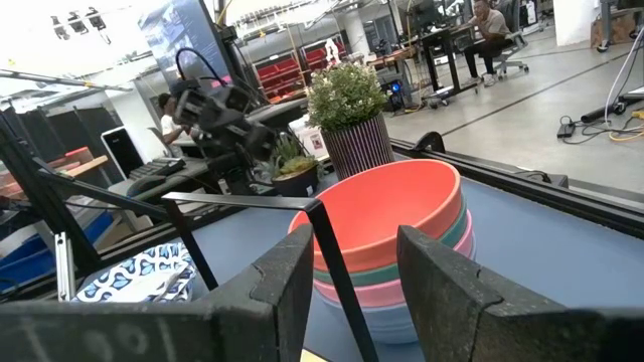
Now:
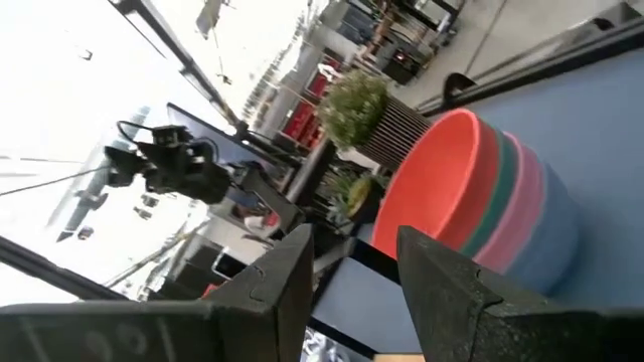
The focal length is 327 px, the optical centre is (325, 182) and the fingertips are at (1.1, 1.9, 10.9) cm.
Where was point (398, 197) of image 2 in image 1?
[339, 195]
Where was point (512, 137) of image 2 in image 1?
[468, 214]
